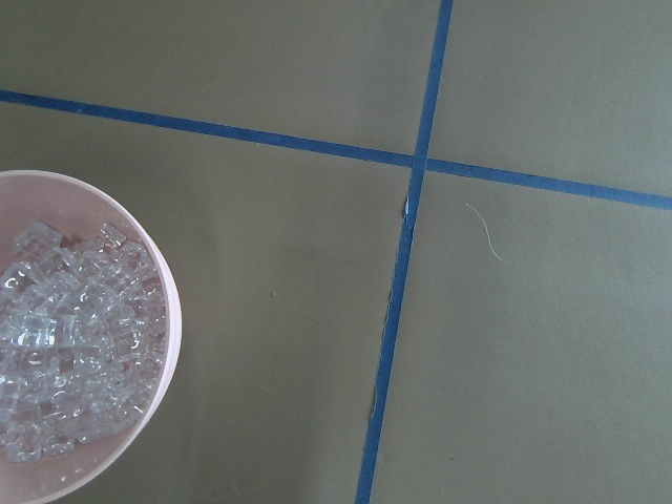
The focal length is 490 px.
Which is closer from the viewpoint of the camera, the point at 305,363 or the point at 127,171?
the point at 305,363

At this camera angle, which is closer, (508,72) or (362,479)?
(362,479)

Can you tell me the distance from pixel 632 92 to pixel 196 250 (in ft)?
1.241

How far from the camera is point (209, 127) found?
40.5cm

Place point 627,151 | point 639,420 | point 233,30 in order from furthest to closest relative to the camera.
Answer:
point 233,30 > point 627,151 > point 639,420

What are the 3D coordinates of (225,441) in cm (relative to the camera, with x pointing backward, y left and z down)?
(-36.9, 8.5, 14.5)

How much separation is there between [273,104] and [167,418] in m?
0.265

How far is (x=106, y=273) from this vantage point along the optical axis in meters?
0.347

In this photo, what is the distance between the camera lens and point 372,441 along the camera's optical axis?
365 millimetres

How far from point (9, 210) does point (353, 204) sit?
247 millimetres

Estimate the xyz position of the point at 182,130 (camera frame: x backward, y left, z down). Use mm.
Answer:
(-406, 130, -100)

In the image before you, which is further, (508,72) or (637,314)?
(508,72)

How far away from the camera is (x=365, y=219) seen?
15.35 inches

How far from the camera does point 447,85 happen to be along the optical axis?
0.404 metres

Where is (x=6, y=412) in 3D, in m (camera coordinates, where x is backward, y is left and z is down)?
(-0.332, 0.227, 0.111)

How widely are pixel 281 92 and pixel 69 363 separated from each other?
26.3cm

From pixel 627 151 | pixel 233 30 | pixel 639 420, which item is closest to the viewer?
pixel 639 420

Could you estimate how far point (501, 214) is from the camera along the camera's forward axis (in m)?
0.387

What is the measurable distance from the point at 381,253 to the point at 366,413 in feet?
0.403

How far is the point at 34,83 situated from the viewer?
41.8 centimetres

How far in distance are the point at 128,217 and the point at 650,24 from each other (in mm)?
440

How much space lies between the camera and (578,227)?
0.383 metres

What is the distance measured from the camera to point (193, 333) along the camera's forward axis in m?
0.382
